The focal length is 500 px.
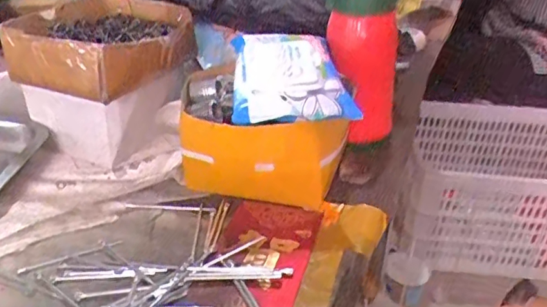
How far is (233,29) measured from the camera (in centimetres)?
67.9

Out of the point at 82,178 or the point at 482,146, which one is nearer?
the point at 82,178

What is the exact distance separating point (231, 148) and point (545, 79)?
5.502 feet

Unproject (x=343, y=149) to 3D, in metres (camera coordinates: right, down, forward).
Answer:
(0.071, -0.004, 0.509)

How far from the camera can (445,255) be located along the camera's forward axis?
1.287 meters

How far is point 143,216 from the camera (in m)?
0.510

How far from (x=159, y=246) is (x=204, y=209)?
0.065m

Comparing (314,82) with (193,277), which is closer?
(193,277)

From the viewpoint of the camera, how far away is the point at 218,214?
507 mm

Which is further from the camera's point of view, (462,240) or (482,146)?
(482,146)

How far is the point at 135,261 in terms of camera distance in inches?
17.77

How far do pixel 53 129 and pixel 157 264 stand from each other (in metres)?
0.254

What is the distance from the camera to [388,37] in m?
0.539

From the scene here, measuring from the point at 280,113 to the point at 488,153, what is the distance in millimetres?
1296

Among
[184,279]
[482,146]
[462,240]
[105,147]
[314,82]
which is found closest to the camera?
[184,279]

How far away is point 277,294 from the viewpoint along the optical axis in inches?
16.42

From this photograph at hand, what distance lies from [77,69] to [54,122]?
0.424 feet

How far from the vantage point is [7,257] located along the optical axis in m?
0.461

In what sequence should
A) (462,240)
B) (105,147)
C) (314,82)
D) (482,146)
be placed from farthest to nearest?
(482,146), (462,240), (105,147), (314,82)

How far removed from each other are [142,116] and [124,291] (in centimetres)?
24.1

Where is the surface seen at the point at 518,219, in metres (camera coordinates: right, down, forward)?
(0.599, 0.161, 1.231)

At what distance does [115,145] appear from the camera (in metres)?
0.576

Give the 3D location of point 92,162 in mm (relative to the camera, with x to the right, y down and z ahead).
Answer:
(-216, 11, 602)
